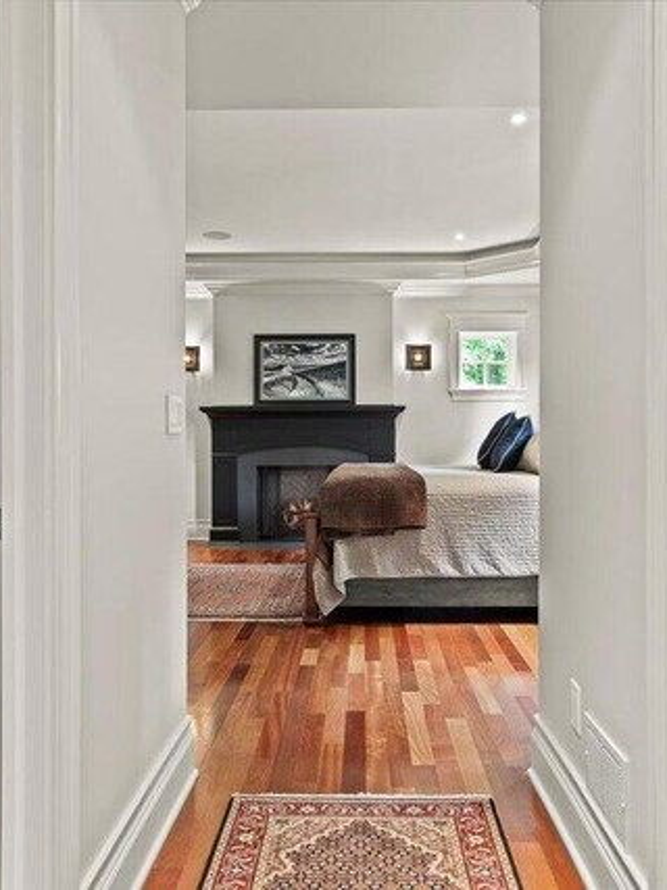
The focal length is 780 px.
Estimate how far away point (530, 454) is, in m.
5.266
